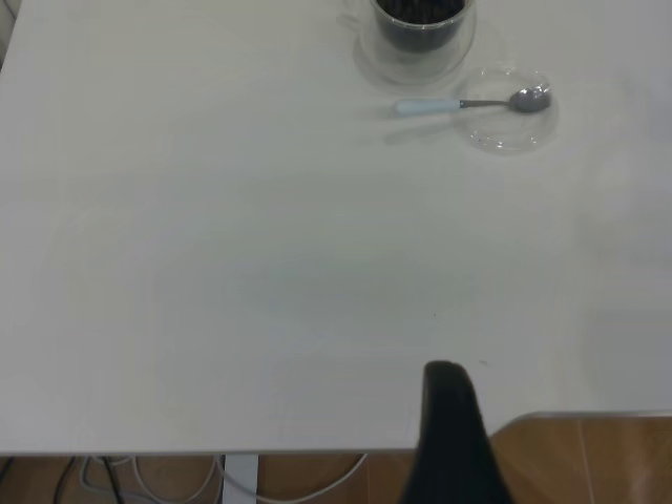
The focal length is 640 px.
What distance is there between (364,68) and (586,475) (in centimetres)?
96.1

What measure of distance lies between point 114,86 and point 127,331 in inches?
9.11

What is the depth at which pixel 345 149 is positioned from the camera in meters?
0.55

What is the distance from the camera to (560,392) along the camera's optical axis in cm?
45.6

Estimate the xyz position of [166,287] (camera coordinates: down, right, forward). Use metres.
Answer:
(0.021, -0.135, 0.492)

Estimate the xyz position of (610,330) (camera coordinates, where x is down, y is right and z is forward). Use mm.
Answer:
(52, 196, 475)

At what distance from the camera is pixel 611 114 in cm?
55.5

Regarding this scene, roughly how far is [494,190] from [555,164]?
5.8cm

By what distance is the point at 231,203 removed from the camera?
1.716 feet

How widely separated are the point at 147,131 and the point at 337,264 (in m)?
0.20

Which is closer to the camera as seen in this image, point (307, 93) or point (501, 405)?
point (501, 405)

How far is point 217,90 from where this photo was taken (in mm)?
571

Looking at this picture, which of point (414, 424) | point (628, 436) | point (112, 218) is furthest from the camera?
point (628, 436)

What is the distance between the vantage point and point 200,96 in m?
0.57

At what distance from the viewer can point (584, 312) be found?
48.0 centimetres

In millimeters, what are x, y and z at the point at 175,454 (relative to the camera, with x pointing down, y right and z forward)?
(134, -115, 445)

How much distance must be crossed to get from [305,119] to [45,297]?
0.830ft

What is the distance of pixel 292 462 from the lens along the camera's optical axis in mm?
1243

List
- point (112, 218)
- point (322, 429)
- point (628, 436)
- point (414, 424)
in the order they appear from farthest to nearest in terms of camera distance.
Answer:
point (628, 436)
point (112, 218)
point (322, 429)
point (414, 424)

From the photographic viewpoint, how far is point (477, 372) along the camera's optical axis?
1.517 ft

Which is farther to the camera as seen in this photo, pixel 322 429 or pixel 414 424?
pixel 322 429

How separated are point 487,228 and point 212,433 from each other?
0.26 m

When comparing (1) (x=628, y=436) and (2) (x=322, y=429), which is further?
(1) (x=628, y=436)
